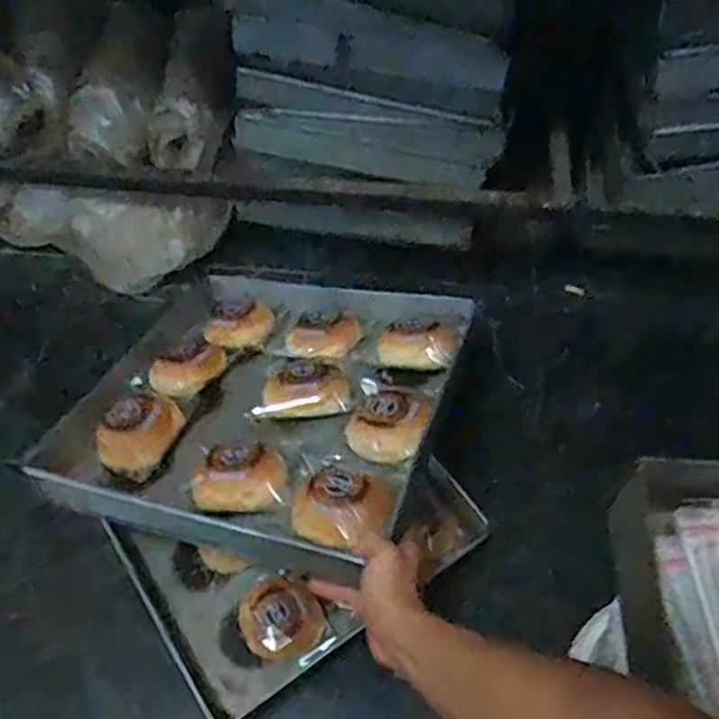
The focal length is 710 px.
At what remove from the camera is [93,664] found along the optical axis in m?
0.885

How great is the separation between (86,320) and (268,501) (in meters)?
0.665

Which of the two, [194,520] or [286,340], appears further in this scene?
[286,340]

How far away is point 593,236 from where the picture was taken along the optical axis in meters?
1.185

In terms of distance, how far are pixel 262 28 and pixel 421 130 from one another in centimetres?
28.9

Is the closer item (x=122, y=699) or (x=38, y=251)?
(x=122, y=699)

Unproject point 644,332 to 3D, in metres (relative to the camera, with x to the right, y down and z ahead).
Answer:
(0.504, -0.049, 1.251)

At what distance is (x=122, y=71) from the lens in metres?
1.274

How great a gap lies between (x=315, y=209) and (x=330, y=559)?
75.6 centimetres

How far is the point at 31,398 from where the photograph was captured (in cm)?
111.6

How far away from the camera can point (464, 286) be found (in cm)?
128.4

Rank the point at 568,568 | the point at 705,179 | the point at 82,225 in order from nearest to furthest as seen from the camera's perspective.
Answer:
the point at 568,568
the point at 705,179
the point at 82,225

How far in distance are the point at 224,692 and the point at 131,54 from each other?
1062 mm

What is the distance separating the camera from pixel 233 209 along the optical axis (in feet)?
4.050

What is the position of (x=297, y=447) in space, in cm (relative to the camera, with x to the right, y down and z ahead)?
(-7.3, 10.4, 83.4)

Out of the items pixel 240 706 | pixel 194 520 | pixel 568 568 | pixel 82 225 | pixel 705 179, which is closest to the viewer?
pixel 194 520

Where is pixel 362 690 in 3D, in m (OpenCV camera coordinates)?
(0.004, 0.394, 0.842)

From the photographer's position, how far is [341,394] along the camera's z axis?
2.763ft

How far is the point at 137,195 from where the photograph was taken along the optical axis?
121.1 cm

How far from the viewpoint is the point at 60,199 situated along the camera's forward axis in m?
1.219

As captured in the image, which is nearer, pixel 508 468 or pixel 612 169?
pixel 508 468

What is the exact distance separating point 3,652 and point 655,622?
0.790m

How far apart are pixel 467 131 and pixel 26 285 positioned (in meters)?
0.792
